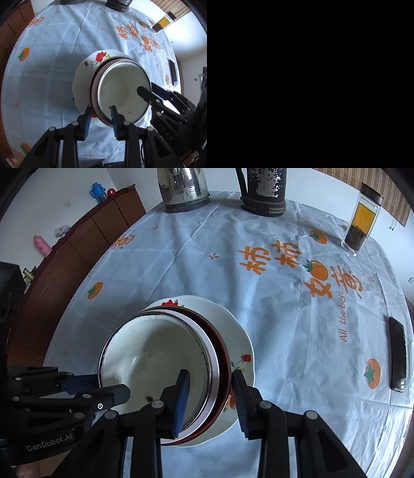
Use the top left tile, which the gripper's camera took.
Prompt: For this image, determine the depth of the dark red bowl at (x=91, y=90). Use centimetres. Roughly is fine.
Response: ~11 cm

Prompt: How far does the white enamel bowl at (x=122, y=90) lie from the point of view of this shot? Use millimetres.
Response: ~166 mm

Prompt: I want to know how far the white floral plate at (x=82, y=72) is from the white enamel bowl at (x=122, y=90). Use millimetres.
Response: ~93 mm

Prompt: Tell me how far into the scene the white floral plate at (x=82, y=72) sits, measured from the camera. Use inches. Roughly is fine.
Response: ~6 in

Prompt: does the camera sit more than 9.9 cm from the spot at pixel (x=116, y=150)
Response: Yes

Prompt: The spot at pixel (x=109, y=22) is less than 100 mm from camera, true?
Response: No

